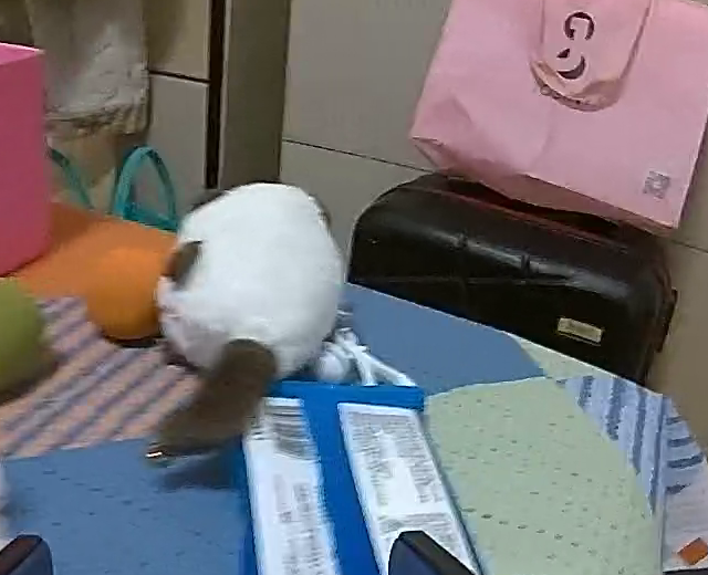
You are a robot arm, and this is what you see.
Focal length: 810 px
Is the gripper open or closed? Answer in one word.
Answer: Open
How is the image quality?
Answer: Somewhat blurry and low in detail
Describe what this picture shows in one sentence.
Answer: A white and brown plush toy and a blue item with white labels sit on a patchwork cover, with a dark suitcase and a pink bag against the wall behind.
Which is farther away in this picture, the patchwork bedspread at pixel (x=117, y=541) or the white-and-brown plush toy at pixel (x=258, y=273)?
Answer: The white-and-brown plush toy
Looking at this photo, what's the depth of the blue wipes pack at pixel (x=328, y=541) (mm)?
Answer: 230 millimeters
